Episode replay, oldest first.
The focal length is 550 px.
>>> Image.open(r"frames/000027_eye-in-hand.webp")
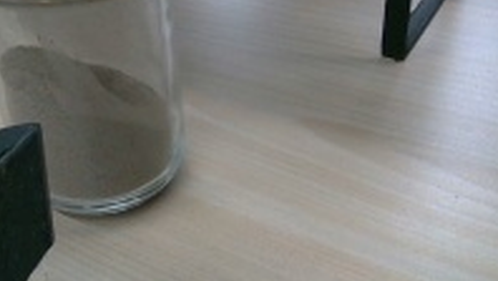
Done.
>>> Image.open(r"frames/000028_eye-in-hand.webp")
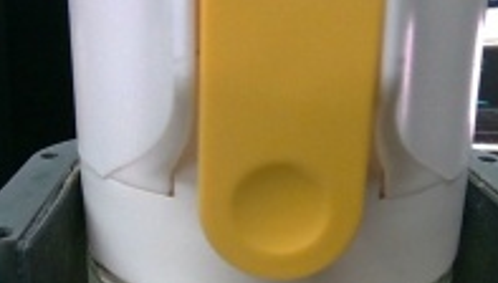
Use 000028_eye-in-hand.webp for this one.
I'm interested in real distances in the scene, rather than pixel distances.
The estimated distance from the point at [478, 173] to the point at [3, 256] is 7.1 cm.
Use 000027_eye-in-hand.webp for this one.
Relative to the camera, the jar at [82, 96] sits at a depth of 17.5 cm.
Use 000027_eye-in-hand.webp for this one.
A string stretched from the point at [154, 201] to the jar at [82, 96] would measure 5.7 cm.
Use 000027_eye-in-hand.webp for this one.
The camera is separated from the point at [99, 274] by 18.6 cm.
